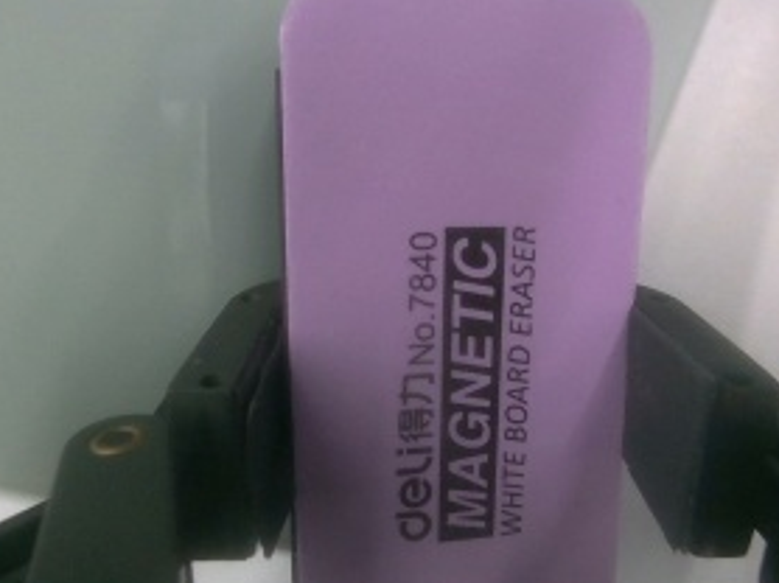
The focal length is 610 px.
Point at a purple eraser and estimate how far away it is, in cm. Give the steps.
Location: (466, 85)
Edges: (287, 298), (631, 298)
Apparent size = 631 - 287 = 344 px
Physical size ≈ 4.6 cm
Depth = focal length × physical size / apparent size = 610 × 4.6 / 344 = 8.2 cm
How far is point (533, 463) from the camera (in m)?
0.081
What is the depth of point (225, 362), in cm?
7.4
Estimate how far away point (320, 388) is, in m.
0.077
